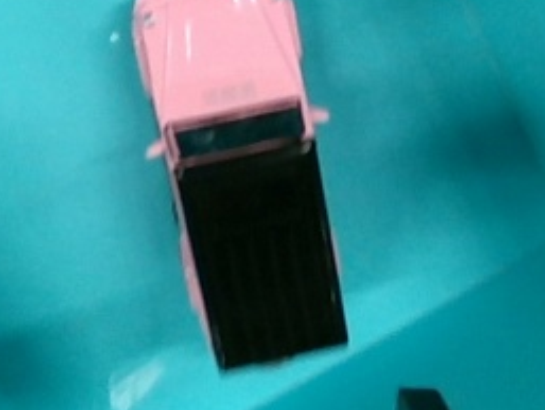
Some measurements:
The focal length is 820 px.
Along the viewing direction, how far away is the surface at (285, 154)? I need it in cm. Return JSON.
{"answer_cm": 24.6}

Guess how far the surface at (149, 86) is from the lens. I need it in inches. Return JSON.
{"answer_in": 10.0}

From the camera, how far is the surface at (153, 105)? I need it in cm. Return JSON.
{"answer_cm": 25.6}

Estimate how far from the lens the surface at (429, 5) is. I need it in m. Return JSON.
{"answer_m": 0.280}

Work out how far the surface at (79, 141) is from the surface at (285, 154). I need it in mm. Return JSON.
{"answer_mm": 79}

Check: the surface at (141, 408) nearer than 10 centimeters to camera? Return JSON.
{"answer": false}

